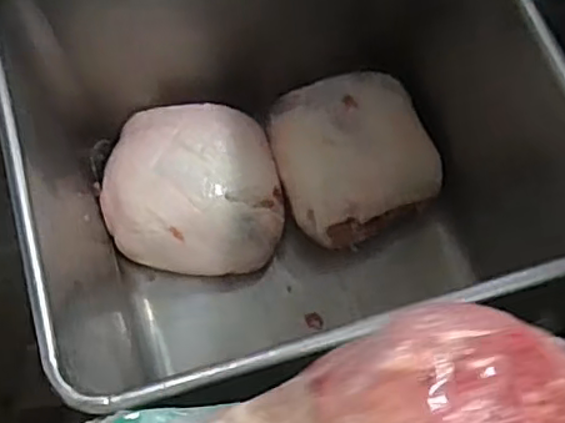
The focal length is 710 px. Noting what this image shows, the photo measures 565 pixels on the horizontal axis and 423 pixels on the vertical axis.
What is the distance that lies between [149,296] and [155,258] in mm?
74

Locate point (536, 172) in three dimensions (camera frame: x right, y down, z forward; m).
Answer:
(0.371, -0.053, 1.090)

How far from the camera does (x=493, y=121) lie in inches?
45.09

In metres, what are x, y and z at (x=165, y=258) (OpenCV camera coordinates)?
(-0.205, 0.084, 1.235)

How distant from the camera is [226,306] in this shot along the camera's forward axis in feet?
4.19

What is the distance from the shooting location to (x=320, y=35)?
1272 mm

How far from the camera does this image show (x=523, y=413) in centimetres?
35.6

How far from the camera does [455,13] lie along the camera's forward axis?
1.13 metres

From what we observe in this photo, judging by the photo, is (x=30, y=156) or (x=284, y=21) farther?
(x=284, y=21)

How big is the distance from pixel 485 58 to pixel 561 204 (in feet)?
0.79

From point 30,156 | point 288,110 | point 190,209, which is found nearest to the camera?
point 30,156

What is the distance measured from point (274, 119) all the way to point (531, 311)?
57.5 centimetres

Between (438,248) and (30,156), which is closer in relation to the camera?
(30,156)

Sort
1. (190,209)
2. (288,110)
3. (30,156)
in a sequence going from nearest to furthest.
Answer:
(30,156)
(190,209)
(288,110)

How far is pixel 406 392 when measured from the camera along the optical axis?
37.6 cm

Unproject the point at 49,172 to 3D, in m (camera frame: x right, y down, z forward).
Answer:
(-0.331, -0.053, 1.008)

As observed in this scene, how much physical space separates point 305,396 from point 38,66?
791mm

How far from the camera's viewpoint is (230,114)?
4.316ft

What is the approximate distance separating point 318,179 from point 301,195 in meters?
0.04

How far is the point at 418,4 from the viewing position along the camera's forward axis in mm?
1188

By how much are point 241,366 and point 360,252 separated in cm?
63.3

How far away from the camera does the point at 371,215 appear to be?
1.26m
